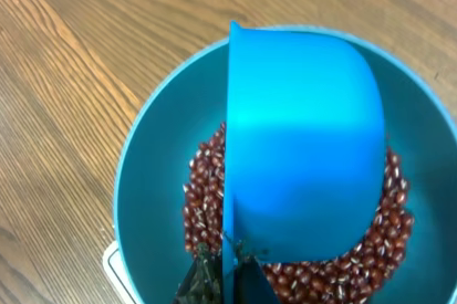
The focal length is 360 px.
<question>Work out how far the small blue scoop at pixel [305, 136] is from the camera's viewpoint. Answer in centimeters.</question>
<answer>9.7</answer>
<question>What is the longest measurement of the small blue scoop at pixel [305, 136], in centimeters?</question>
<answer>7.0</answer>
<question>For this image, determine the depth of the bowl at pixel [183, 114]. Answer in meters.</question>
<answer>0.219</answer>
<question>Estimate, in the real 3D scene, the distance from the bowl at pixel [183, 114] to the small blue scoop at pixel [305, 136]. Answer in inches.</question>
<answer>5.2</answer>
